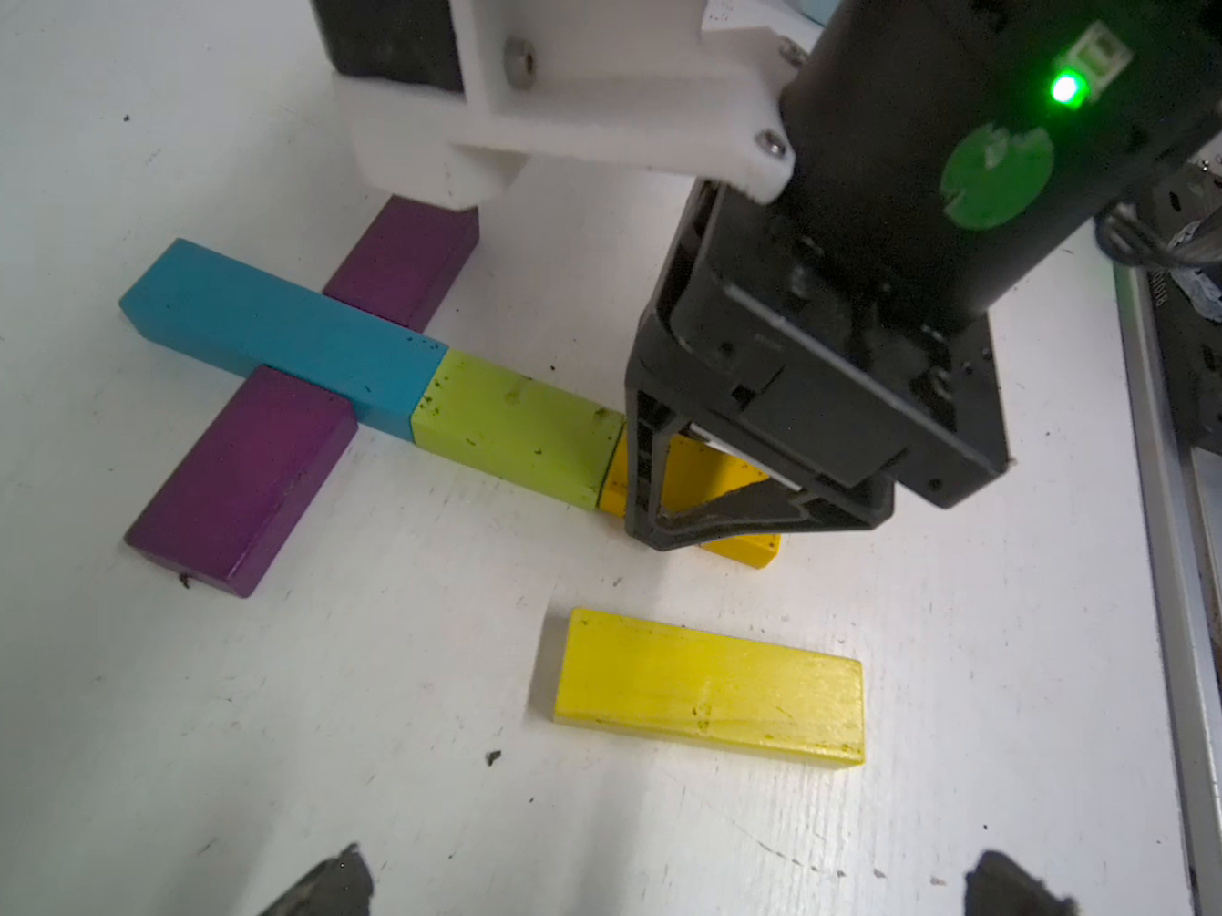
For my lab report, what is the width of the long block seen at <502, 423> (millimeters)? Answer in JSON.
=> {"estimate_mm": 31}
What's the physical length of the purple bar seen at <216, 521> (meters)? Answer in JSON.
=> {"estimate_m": 0.060}
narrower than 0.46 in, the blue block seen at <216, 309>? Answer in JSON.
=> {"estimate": false}
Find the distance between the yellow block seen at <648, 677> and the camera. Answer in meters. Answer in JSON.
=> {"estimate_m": 0.173}
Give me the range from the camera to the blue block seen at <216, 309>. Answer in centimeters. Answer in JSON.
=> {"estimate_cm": 18.7}
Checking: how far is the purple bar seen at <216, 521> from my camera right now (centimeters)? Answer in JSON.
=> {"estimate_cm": 16.3}
